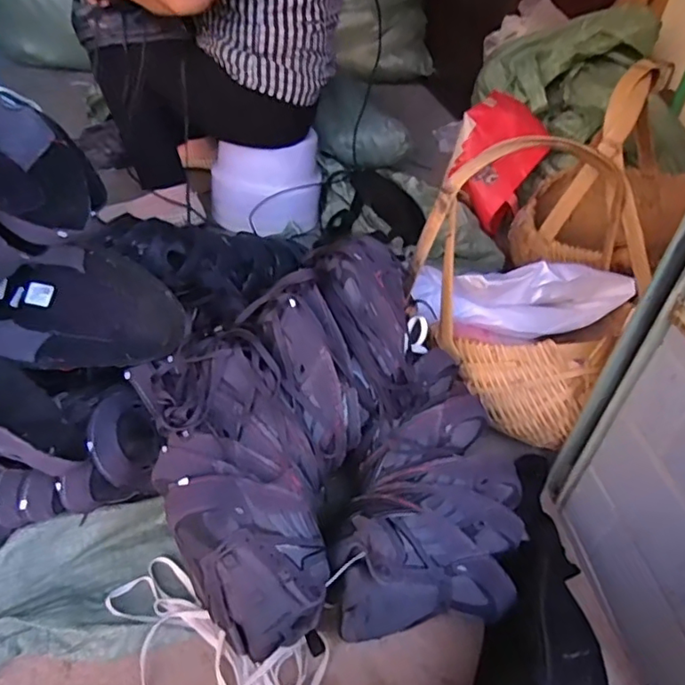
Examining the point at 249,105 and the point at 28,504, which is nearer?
the point at 28,504

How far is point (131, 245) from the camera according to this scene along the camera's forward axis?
93.0 cm

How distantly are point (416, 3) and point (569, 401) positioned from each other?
2125mm

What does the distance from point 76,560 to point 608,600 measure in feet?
2.145

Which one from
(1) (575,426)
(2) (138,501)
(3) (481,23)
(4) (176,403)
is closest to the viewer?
(4) (176,403)

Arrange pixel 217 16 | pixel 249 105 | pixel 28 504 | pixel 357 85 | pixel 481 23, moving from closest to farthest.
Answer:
pixel 28 504 < pixel 217 16 < pixel 249 105 < pixel 357 85 < pixel 481 23

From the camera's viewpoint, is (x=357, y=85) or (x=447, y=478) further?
(x=357, y=85)

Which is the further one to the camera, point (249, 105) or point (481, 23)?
point (481, 23)

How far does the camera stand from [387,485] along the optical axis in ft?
2.228

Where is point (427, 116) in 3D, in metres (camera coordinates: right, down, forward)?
(0.299, -0.797, 2.034)

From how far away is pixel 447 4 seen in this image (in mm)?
2200

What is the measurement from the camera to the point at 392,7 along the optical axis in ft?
7.565

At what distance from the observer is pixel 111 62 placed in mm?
1176

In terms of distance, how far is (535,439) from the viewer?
33.37 inches

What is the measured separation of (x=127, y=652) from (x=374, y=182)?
1.119m

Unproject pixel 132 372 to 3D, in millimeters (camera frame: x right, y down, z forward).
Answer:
(-241, 34, 662)

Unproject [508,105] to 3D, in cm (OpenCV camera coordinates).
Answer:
(37.9, -54.2, 132.1)

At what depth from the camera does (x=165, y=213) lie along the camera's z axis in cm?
125.7

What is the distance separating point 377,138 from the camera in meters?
1.484

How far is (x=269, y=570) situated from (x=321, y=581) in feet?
0.203

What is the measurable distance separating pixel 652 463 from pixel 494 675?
0.950 ft

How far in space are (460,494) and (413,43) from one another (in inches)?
86.70

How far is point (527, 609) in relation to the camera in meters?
0.641
